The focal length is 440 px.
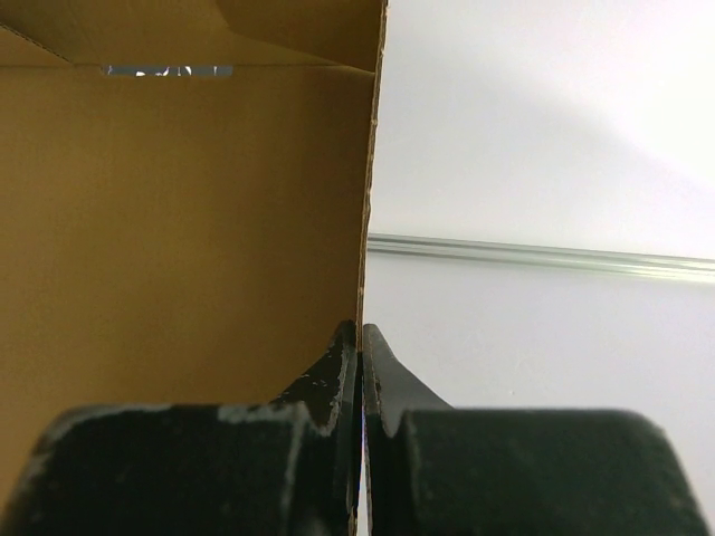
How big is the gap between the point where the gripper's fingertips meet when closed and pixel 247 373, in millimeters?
68

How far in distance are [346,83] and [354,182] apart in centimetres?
4.7

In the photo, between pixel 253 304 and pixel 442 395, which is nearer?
pixel 253 304

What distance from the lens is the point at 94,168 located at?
20.5 cm

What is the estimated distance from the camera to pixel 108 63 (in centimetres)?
20.3

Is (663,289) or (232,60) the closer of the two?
(232,60)

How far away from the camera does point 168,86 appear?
203mm

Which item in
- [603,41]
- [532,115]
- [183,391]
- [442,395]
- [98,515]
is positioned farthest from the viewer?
[442,395]

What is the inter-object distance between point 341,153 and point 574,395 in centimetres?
56.5

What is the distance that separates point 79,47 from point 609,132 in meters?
0.597

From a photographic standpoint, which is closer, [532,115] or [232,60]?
[232,60]

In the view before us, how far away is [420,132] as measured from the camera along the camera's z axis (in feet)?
2.063

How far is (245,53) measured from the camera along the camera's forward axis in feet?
0.638

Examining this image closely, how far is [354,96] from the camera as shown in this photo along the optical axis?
0.199 metres

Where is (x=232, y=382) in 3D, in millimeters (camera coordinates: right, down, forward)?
(-56, 48, 190)

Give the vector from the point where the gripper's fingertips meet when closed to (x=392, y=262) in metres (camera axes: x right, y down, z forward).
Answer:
(0.057, -0.037, 0.639)

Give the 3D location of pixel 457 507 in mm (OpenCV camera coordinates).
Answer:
(6, 16, 29)

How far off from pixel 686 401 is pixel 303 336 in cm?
63.9

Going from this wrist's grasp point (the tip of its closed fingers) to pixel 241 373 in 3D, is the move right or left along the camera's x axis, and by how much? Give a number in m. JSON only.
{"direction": "left", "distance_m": 0.051}

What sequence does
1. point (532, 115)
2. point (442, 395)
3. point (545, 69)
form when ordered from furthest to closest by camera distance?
1. point (442, 395)
2. point (532, 115)
3. point (545, 69)

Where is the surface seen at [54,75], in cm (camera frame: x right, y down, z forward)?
(-14.5, -9.3, 20.4)

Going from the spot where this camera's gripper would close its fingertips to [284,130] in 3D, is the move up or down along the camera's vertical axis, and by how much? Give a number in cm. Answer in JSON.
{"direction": "up", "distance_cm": 8.5}

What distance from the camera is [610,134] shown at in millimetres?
575

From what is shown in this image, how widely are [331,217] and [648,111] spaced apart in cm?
53.7

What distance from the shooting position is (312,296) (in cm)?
19.3

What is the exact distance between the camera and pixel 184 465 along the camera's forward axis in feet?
0.102

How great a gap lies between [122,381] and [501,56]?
0.529 meters
